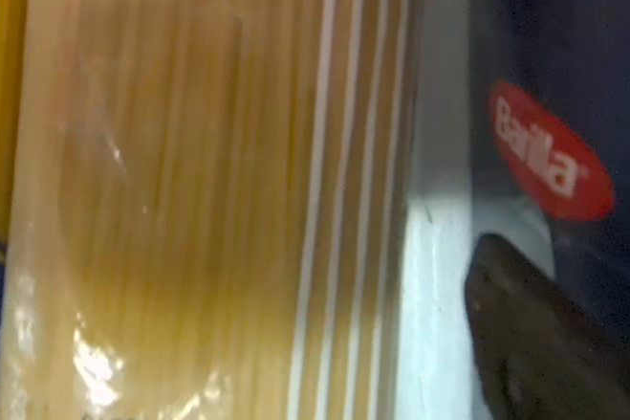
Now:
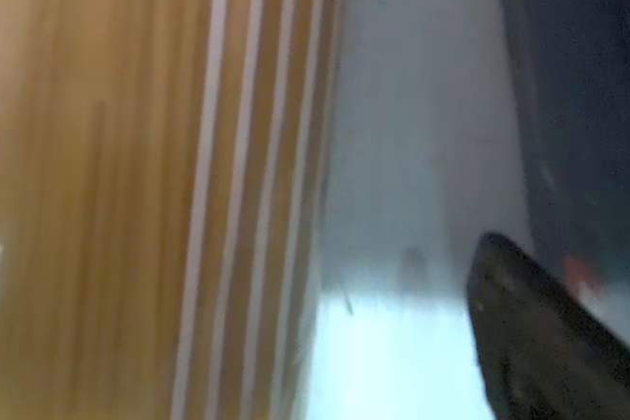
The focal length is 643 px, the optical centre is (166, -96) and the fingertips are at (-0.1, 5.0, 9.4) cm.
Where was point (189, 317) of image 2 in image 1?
[315, 197]
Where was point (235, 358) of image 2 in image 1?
[350, 234]
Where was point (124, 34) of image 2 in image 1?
out of view
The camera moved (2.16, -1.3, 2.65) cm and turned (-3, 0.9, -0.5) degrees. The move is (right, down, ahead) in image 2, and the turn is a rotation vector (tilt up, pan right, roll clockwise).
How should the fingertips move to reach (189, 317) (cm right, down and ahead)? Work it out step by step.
In image 1: (315, 197)
Lens distortion: small
Corrected for the turn = (315, 197) rotated by (3, -0.9, 0.5) degrees = (299, 158)
Disparity in y = 158 - 317 = -159 px
Pixels from centre = 158 - (-96) = 254 px
Depth = (focal length · move down - pixels from centre · move ahead) / disparity = (643 · (-1.3) - 254 · 2.65) / (-159) = (-835.9 - 673.1) / (-159) = -1509 / (-159) = 9.5 cm
Right of the camera ≈ 0.4 cm
Down from the camera ≈ 5.7 cm
Offset = (right, down, depth) - fingertips = (0.4, 5.7, 9.5) - (-0.1, 5.0, 9.4) = (0.5, 0.7, 0.1) cm
Would closing now pinch that exact spot? yes
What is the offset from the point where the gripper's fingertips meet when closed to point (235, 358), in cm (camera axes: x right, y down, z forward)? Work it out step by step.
In image 1: (350, 234)
Lens distortion: small
Corrected for the turn = (350, 234) rotated by (3, -0.9, 0.5) degrees = (332, 193)
Disparity in y = 193 - 358 = -165 px
Pixels from centre = 193 - (-96) = 289 px
Depth = (focal length · move down - pixels from centre · move ahead) / disparity = (643 · (-1.3) - 289 · 2.65) / (-165) = (-835.9 - 765.85) / (-165) = -1601.75 / (-165) = 9.7 cm
Right of the camera ≈ 1.1 cm
Down from the camera ≈ 6.4 cm
Offset = (right, down, depth) - fingertips = (1.1, 6.4, 9.7) - (-0.1, 5.0, 9.4) = (1.2, 1.4, 0.3) cm
Would closing now pinch that exact spot? maybe
